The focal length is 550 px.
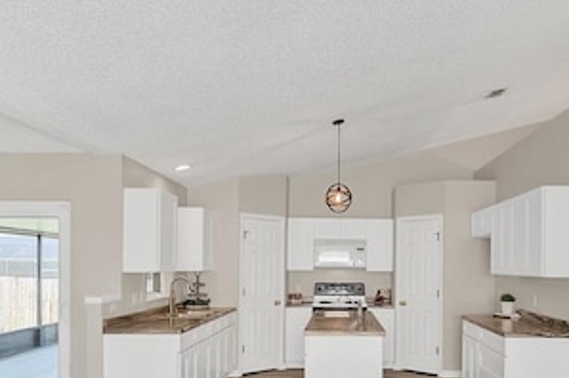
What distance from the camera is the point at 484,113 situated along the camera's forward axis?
6089 mm

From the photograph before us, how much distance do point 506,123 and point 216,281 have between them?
437cm

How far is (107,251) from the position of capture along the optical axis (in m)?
5.23

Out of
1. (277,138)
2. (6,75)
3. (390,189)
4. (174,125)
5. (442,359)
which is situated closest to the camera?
(6,75)

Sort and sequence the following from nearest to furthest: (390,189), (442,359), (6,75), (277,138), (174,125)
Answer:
1. (6,75)
2. (174,125)
3. (277,138)
4. (442,359)
5. (390,189)

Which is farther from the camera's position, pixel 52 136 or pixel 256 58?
pixel 52 136

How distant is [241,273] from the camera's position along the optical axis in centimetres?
750

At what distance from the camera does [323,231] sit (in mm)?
8222

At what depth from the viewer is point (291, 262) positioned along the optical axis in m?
8.24

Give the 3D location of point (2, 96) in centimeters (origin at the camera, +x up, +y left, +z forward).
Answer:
(53, 169, 364)

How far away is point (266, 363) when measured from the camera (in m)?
7.57

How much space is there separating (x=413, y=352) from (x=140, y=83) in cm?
542

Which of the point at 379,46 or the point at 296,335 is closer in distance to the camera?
the point at 379,46

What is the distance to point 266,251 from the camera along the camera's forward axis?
25.9 feet

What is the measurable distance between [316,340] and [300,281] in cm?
367

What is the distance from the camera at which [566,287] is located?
193 inches

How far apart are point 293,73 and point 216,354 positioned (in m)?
3.62

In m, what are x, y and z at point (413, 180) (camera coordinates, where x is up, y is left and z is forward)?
(0.11, -2.02, 8.38)

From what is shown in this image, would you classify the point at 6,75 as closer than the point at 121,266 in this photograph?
Yes

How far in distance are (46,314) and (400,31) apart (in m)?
4.20

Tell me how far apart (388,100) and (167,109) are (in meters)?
1.91

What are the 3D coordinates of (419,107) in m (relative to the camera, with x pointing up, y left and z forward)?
(0.77, -1.33, 5.36)

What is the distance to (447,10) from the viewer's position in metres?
3.35
